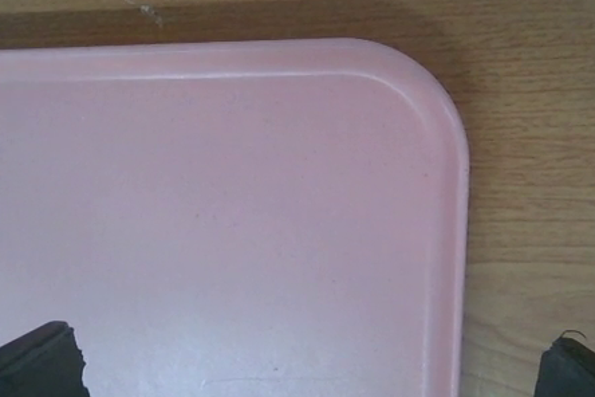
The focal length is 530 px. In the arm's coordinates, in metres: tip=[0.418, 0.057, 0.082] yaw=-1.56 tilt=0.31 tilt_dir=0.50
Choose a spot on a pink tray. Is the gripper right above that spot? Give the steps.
Pink tray: pixel (236, 215)
Going straight down, the gripper lands at: (347, 247)
Gap right in the image ≈ -0.035 m
Gap up in the image ≈ 0.009 m
Image right, in the arm's axes = (cos(yaw), sin(yaw)) = (cos(-1.56), sin(-1.56)) = (0.011, -1.000)
Image up, in the arm's axes = (-sin(yaw), cos(yaw)) = (1.000, 0.011)
Move = gap right × image right + gap up × image up = -0.035 × (0.011, -1.000) + 0.009 × (1.000, 0.011) = (0.009, 0.035) m
Goal = tip + move = (0.418, 0.057) + (0.009, 0.035) = (0.427, 0.092) m
Length of the move = √(0.009² + 0.035²) = 0.036 m
Lined up (within 0.02 m)? 0.036 ≥ 0.02, so no
